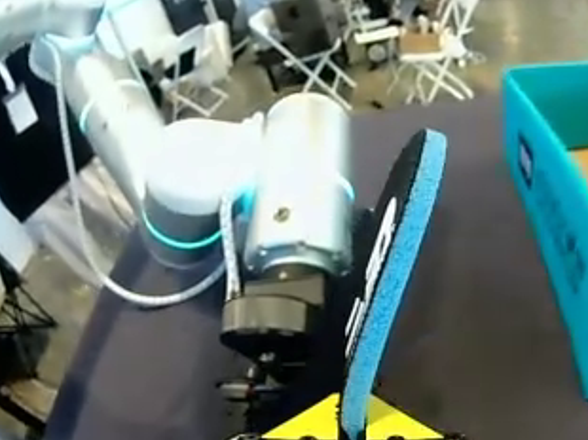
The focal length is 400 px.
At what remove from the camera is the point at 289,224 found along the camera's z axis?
0.328m

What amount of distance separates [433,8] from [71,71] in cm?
241.1

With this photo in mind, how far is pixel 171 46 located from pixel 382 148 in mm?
3680

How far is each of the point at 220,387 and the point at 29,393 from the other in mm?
2002

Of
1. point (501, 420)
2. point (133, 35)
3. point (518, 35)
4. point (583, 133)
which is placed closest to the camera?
point (501, 420)

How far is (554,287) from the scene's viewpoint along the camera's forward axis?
0.326 metres

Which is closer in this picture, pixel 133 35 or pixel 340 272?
pixel 340 272

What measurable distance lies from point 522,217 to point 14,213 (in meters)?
1.346

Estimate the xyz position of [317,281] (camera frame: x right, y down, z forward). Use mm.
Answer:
(18, 47, 301)

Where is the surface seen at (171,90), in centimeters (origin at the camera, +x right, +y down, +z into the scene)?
(-117.1, -121.6, 350.0)

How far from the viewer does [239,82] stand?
403.5 cm

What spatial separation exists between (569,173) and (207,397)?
1.330ft

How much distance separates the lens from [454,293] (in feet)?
1.247

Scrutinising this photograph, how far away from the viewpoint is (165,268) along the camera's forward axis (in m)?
0.589

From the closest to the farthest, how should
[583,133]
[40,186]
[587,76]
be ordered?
1. [587,76]
2. [583,133]
3. [40,186]

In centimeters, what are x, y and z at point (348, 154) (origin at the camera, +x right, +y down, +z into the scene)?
(5.3, -6.6, 39.2)

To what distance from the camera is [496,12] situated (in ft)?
11.833

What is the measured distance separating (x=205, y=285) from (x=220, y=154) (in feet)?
0.689

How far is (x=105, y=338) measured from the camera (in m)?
0.518

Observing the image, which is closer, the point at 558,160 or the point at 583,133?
the point at 558,160

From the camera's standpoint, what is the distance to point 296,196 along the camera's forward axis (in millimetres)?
341

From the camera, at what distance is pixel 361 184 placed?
574 millimetres

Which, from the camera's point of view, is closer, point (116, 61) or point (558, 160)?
point (558, 160)
